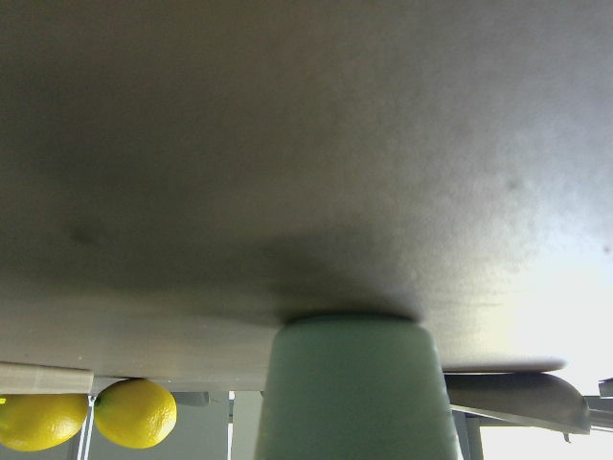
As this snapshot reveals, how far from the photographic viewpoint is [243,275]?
9.8 centimetres

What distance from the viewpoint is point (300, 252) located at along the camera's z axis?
8.4cm

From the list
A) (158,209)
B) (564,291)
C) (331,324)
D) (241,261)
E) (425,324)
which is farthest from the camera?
(425,324)

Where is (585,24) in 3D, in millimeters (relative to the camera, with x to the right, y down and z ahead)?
(21, -16, 34)

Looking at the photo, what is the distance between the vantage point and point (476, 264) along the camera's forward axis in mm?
92

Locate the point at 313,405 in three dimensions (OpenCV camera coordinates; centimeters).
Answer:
(0.2, 4.9, 12.2)

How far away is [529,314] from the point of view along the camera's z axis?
14.5 cm

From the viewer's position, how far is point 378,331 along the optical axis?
0.439ft

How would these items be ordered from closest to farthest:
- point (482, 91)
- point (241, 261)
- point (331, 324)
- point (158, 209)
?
1. point (482, 91)
2. point (158, 209)
3. point (241, 261)
4. point (331, 324)

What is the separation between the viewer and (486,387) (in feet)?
1.247

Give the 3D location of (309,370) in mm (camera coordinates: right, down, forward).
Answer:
(1, 41, 129)

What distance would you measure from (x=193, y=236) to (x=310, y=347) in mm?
70

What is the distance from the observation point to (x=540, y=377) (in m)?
0.384

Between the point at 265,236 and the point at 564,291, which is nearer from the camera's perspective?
the point at 265,236

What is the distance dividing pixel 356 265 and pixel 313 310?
4.6 cm

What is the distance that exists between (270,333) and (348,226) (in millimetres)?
114

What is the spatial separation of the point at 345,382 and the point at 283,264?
0.166ft

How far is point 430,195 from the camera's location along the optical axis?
6.1 centimetres

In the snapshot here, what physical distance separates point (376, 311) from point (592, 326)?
93mm

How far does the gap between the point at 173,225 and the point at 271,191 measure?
2.1 centimetres

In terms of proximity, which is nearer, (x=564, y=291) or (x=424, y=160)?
(x=424, y=160)

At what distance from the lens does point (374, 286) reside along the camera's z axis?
0.108m

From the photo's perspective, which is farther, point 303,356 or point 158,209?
point 303,356
